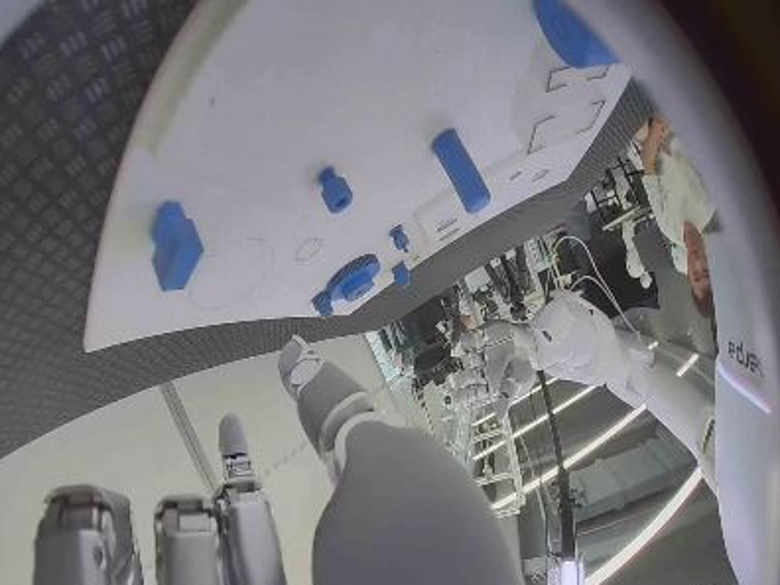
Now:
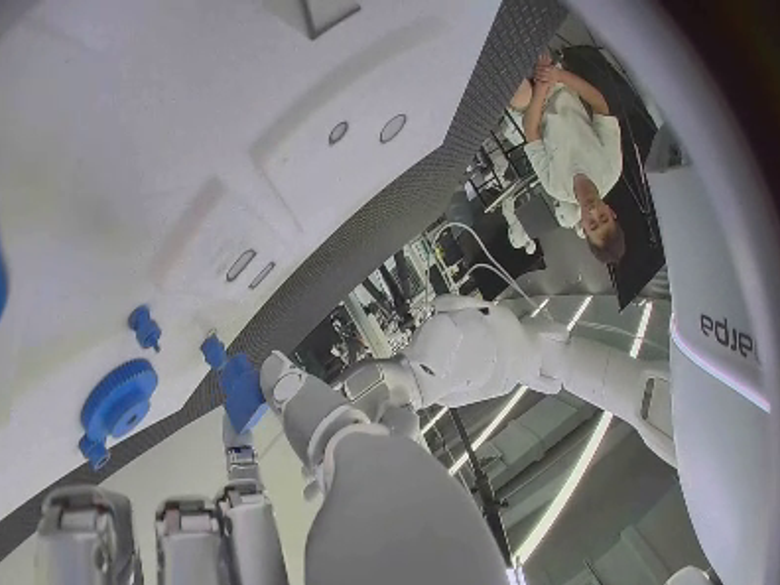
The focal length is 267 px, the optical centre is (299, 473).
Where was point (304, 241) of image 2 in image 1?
[472, 222]
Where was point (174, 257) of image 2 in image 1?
[429, 207]
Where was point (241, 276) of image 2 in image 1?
[440, 231]
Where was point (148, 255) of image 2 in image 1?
[421, 201]
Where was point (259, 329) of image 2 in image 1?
[415, 276]
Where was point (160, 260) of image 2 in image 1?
[422, 206]
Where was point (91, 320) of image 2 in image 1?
[386, 218]
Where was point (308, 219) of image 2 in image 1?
[481, 210]
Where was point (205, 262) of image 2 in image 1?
[436, 217]
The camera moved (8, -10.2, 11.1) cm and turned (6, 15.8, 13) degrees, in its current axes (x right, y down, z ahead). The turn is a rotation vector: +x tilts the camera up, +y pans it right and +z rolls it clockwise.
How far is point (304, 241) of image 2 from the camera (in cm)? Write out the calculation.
In image 1: (472, 222)
Lens distortion: too large to triangulate
Depth: about 19.5 cm
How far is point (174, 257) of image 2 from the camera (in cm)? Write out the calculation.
In image 1: (429, 207)
Lens distortion: too large to triangulate
Depth: about 10.6 cm
